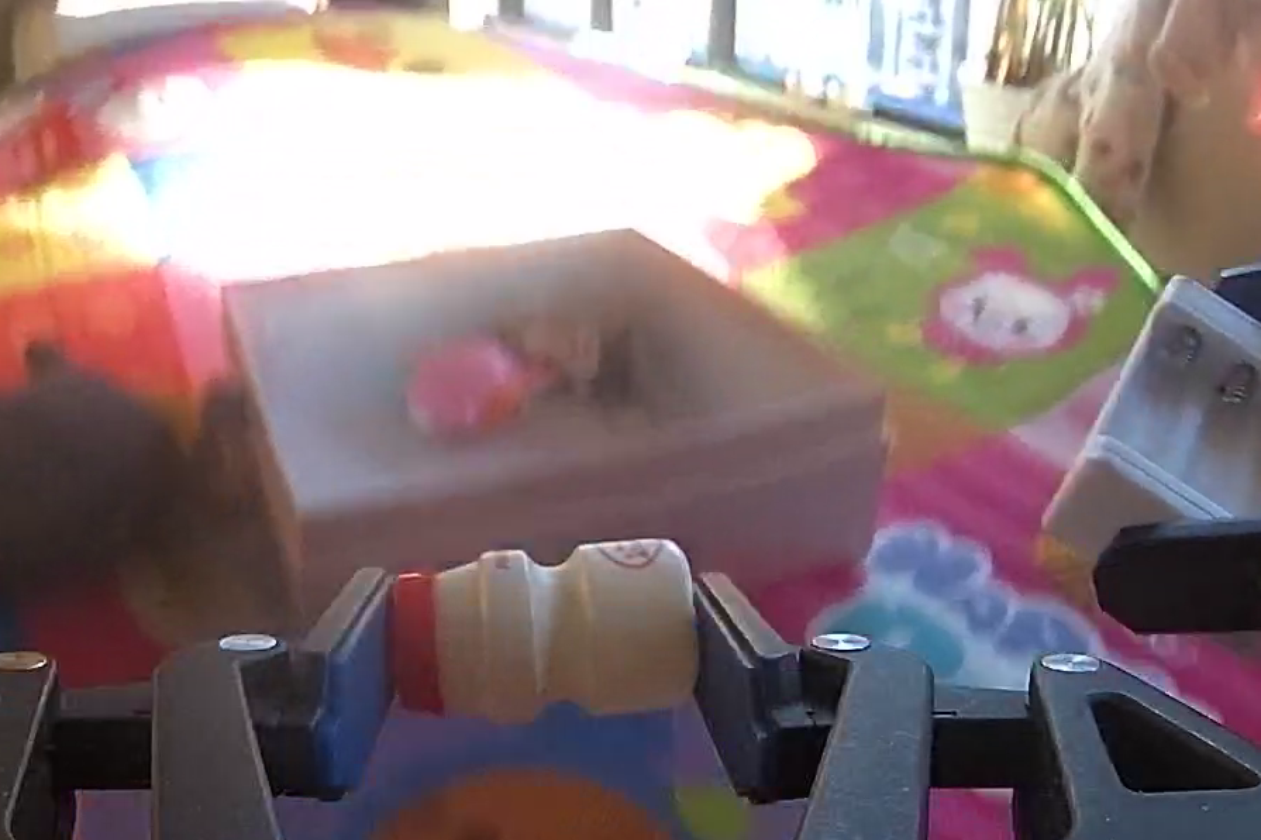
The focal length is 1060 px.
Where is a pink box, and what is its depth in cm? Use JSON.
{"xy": [748, 444], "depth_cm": 31.6}
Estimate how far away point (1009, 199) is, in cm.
62.4
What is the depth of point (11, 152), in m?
0.639
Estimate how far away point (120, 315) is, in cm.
46.7
